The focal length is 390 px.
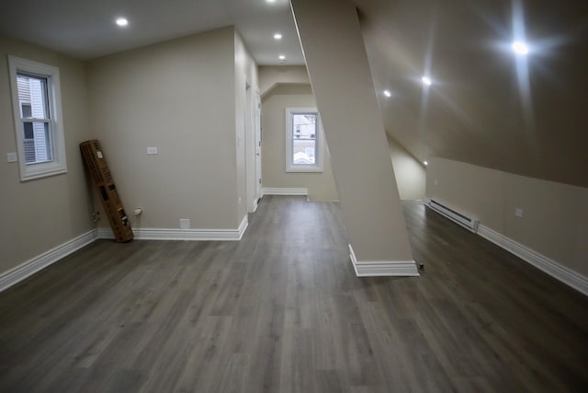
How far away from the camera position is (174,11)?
3.85 meters

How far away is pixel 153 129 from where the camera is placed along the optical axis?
4.95m

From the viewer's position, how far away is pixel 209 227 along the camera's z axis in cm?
514

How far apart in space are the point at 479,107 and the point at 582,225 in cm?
139

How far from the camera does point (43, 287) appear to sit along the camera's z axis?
11.8 feet

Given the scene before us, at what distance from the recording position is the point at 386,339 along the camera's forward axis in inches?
107

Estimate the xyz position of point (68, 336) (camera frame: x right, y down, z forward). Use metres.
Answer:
(-1.59, 0.98, 2.76)

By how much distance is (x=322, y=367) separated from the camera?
7.89ft

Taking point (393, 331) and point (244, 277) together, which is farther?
point (244, 277)

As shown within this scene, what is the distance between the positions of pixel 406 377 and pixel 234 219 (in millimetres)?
3235

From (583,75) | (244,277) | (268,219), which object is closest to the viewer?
(583,75)

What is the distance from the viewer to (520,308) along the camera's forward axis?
3.18 metres

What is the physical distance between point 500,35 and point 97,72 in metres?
4.47

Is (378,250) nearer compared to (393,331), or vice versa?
(393,331)

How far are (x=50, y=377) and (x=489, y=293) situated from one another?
338 cm

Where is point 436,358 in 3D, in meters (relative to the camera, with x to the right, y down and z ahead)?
(0.91, 1.03, 2.50)

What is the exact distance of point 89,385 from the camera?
7.32ft

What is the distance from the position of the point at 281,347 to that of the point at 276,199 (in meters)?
5.59

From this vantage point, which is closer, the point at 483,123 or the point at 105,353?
the point at 105,353

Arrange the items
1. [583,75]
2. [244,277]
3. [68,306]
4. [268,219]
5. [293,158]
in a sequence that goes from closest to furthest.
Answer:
[583,75] → [68,306] → [244,277] → [268,219] → [293,158]

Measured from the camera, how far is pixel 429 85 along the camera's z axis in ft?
14.0

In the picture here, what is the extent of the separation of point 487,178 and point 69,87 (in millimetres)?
5280

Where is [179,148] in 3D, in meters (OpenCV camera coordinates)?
(-1.45, -0.61, 4.98)
